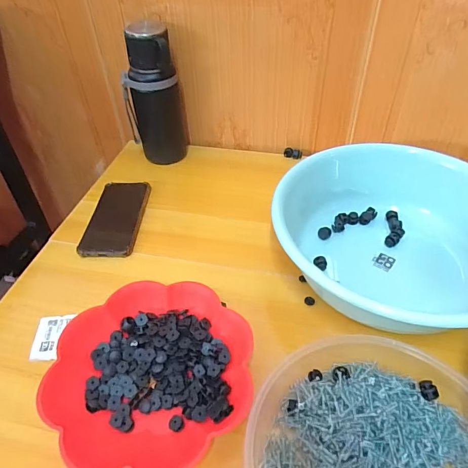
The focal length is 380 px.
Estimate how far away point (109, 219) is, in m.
0.58
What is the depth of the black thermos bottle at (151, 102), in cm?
65.5
